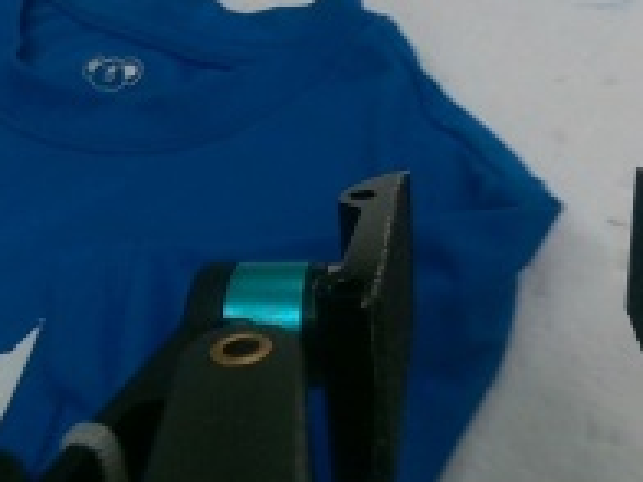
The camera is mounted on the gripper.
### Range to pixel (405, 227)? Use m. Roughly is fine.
0.11

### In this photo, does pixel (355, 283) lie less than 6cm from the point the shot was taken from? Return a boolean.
False

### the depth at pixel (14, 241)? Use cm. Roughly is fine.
19

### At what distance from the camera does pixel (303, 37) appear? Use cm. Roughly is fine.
20

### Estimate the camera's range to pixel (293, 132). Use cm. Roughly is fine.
18

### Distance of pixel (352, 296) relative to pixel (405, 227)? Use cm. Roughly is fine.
3

